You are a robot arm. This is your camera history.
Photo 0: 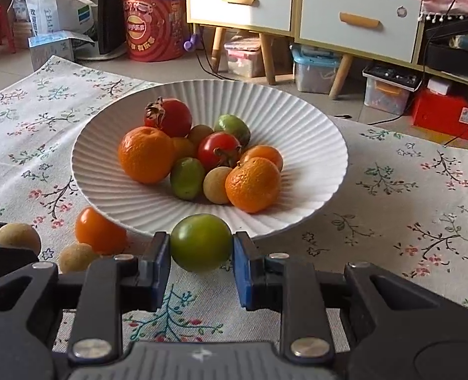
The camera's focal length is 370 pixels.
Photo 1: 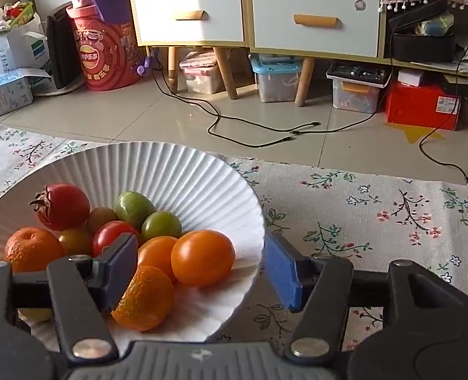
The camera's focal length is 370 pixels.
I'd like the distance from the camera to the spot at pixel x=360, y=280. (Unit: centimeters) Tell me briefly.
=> Estimated at 9.1 centimeters.
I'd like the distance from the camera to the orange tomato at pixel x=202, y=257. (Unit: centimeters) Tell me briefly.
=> Approximately 19.5 centimeters.
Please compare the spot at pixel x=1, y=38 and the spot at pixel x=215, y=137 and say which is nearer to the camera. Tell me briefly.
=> It looks like the spot at pixel x=215, y=137 is nearer.
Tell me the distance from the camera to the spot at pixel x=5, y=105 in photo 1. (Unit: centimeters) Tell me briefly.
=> Depth: 125.6 centimeters.
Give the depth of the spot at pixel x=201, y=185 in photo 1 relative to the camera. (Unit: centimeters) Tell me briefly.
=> It's 27.4 centimeters away.
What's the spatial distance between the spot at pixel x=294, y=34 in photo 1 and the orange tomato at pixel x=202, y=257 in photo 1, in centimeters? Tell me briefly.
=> Best guess: 91.8 centimeters.
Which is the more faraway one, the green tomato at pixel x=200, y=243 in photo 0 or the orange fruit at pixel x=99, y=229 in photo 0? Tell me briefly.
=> I think the orange fruit.
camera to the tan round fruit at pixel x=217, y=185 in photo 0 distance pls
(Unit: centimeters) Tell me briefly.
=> 25.7 centimeters.
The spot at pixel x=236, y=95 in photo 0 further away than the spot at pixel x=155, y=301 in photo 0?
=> yes
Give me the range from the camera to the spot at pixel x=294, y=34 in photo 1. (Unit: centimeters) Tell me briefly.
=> It's 96.3 centimeters away.
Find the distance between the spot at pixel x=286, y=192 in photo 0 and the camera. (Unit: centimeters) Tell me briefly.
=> Close to 25.8 centimeters.
